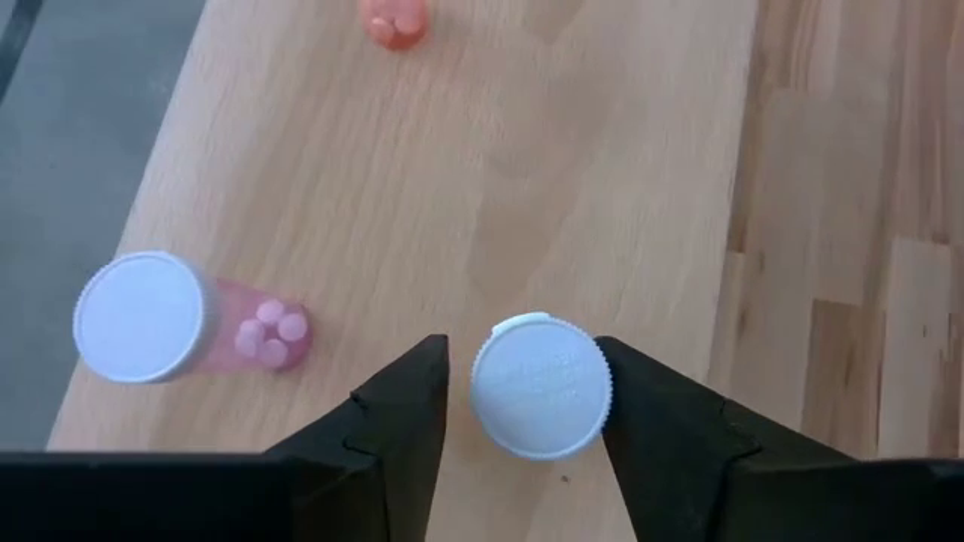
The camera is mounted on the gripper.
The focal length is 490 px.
Question: Viewed from the camera, which direction does the white-capped pink bottle seen at x=172, y=322 move if it trades places with the white cap seen at x=539, y=369: right or left?
a) right
b) left
Answer: a

Question: If you stood in front of the camera facing into its lens, which hand would be on the side of the white-capped pink bottle seen at x=172, y=322: right or left?
a) right
b) left
Answer: a

